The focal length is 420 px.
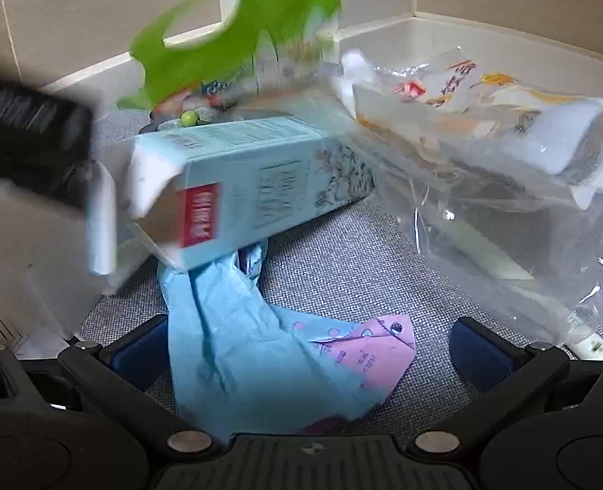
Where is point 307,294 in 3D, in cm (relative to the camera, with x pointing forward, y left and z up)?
(17.6, -0.2, -2.1)

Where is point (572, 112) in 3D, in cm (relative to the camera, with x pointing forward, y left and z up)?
(9.2, -7.3, 3.5)

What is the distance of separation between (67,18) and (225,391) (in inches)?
13.08

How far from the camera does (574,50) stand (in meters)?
0.312

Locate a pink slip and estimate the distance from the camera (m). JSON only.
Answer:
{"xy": [375, 357], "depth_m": 0.148}

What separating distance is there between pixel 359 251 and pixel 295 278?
0.033 meters

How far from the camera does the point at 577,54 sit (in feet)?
1.015

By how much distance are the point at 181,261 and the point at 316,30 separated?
121mm

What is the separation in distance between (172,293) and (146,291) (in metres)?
0.044

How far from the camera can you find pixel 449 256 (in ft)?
0.598

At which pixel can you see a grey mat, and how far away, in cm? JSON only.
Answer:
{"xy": [600, 306], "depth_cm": 14.9}

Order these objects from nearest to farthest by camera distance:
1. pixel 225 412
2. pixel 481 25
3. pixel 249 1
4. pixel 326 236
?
pixel 225 412, pixel 249 1, pixel 326 236, pixel 481 25

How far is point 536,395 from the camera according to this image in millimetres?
68

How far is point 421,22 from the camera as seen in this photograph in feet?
1.314

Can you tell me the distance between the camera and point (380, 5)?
0.361 metres

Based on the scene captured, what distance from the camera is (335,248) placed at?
0.197m

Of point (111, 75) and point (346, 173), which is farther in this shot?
point (111, 75)

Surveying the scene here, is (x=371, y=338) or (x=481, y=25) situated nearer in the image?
(x=371, y=338)

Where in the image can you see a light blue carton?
[240, 182]

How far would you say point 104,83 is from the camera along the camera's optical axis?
324mm
